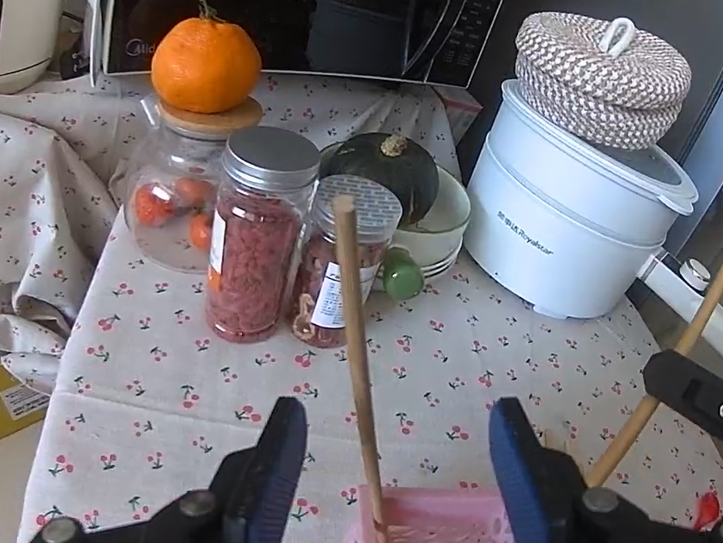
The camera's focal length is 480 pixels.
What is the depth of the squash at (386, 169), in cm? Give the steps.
True size ≈ 9.5 cm
Edge pixels: (342, 142), (434, 200)
Apparent size = √((434 − 342)² + (200 − 142)²) = 109 px
Distance = focal length × true size / apparent size = 480 × 9.5 / 109 = 41.8 cm
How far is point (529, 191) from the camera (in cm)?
41.7
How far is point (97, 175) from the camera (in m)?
0.420
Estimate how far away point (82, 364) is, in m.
0.271
